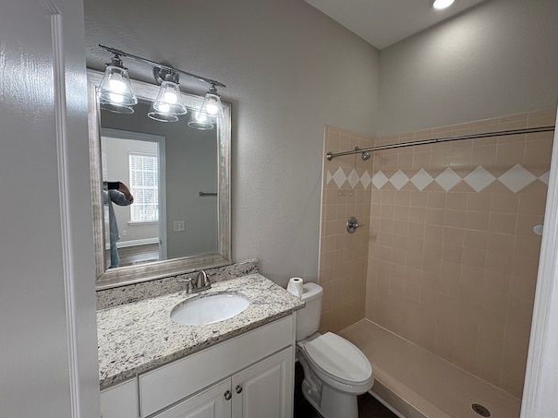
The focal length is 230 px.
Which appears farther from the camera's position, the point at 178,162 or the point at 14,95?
the point at 178,162

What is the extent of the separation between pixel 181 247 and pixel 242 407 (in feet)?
2.53

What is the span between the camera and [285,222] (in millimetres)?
1569

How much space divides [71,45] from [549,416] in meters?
1.06

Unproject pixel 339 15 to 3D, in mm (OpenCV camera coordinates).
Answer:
(439, -1396, 1607)

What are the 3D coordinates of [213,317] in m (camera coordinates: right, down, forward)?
(-0.33, 0.55, 1.17)

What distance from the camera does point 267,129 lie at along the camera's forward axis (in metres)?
1.42

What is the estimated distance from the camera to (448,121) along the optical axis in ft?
5.46

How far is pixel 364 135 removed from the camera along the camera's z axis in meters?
2.01

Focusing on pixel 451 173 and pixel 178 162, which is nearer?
pixel 178 162

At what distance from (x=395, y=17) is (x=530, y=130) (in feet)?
3.96

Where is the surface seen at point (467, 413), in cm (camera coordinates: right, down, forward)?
(115, 125, 137)

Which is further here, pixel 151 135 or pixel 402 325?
pixel 402 325

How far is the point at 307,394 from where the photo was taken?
1538 mm

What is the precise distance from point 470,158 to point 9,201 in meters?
2.15

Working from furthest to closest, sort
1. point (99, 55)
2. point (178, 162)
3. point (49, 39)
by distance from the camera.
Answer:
1. point (178, 162)
2. point (99, 55)
3. point (49, 39)

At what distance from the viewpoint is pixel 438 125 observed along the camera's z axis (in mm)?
1720

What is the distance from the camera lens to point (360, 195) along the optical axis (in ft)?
6.69

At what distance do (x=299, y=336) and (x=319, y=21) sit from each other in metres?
2.17

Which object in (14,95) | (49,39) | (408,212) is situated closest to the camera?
(14,95)

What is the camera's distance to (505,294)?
145cm

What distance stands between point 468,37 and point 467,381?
2.41 meters

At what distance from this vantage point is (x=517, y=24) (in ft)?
4.40
